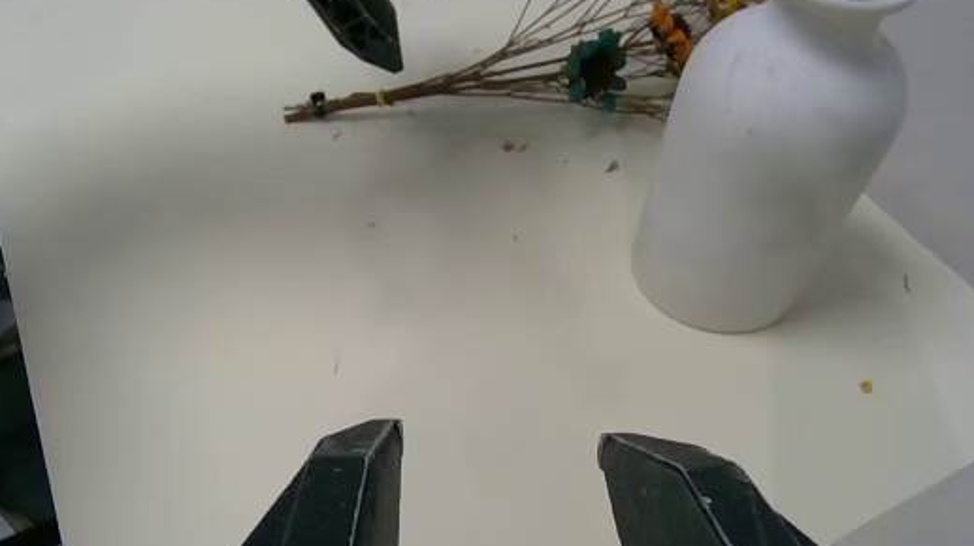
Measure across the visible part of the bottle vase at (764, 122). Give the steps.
Real size ≈ 7.6 cm
Opposite edges: (678, 83), (875, 172)
Size in pixels = sqrt((875 - 678)^2 + (172 - 83)^2) = 216 px
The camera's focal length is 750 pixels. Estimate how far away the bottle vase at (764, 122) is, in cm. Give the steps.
Depth = focal length * real size / size in pixels = 750 * 7.6 / 216 = 26.4 cm
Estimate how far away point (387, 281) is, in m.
0.33
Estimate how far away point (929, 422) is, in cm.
30.7
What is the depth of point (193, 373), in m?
0.30
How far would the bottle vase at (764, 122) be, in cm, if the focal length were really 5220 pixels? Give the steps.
Depth = focal length * real size / size in pixels = 5220 * 7.6 / 216 = 183.7 cm
